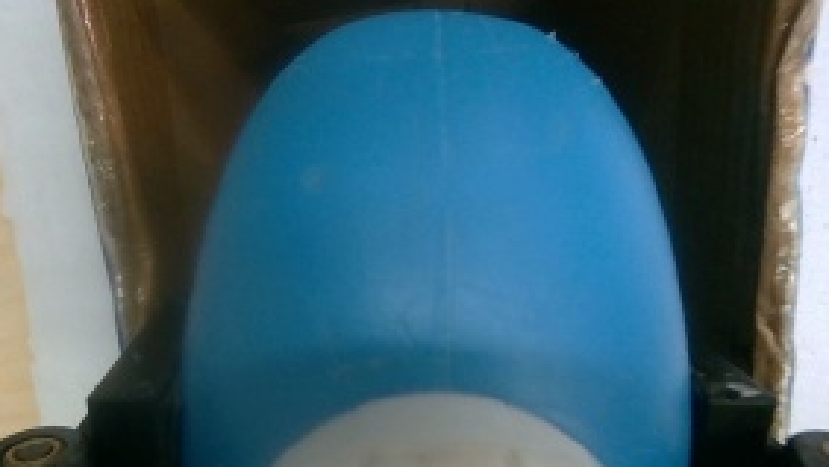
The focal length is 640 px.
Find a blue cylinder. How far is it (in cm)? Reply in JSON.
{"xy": [436, 254], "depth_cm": 6.9}
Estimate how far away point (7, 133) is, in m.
0.27
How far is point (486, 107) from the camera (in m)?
0.07
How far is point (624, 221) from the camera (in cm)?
7.3
